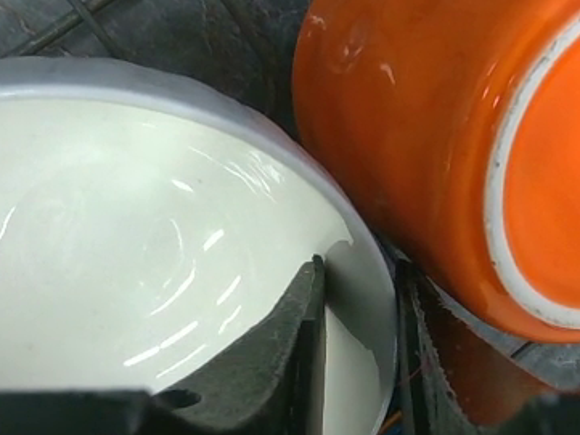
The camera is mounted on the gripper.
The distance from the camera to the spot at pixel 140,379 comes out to 17 cm.
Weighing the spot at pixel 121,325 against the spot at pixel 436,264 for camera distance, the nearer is the spot at pixel 436,264.
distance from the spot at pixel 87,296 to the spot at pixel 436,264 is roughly 9 cm
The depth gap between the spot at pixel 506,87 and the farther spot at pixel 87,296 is 7 cm.
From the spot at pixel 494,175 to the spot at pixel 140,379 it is 11 cm.
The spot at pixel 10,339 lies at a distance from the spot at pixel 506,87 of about 13 cm.
